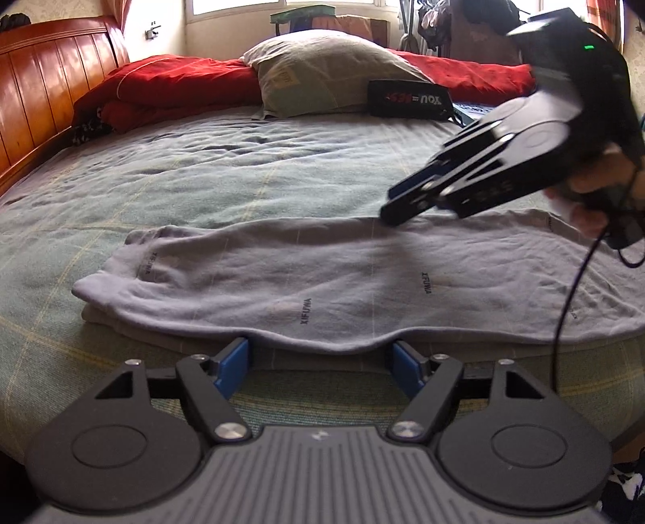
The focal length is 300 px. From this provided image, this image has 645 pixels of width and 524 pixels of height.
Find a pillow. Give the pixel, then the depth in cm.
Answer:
[331,73], 57.4 cm

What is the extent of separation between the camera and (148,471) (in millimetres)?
39

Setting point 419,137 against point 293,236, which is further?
point 419,137

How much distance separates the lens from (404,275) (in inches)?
7.58

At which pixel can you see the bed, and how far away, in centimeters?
(250, 169), 33.8 centimeters

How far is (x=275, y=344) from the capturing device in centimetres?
14.9

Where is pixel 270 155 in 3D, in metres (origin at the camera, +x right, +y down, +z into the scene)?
(-0.066, -0.156, 0.380)

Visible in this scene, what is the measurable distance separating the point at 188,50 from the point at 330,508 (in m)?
2.797

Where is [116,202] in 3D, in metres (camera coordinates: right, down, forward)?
(-0.242, -0.083, 0.292)

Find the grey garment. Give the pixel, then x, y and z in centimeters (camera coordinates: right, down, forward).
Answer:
[323, 278], at (0.2, 0.4, 19.0)

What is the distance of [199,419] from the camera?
0.208 feet

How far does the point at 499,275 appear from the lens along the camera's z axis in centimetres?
19.1

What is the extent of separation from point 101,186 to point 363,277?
1.312 feet

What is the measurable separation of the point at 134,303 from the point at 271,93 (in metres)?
0.597

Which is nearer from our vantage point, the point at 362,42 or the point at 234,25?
the point at 362,42

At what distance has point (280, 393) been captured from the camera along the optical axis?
14.0 cm

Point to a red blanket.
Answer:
[169,89]

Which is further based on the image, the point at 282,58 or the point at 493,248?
the point at 282,58

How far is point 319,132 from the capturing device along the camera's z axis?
1.565 ft

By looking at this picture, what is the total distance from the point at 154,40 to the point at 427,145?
2.066m

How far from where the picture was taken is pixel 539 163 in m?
0.108
